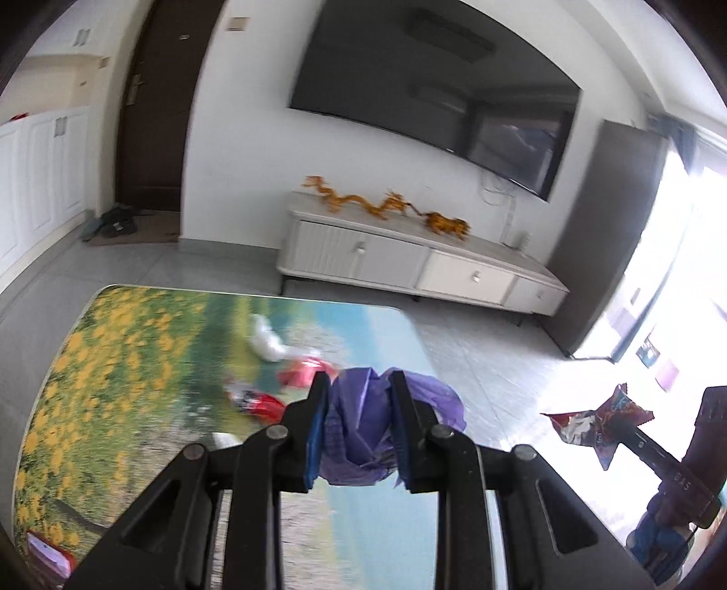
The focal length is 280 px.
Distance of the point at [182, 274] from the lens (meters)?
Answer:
1.16 m
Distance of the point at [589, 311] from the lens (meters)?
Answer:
1.38 m
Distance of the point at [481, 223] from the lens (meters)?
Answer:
1.51 m
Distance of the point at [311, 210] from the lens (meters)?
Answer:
1.07 m
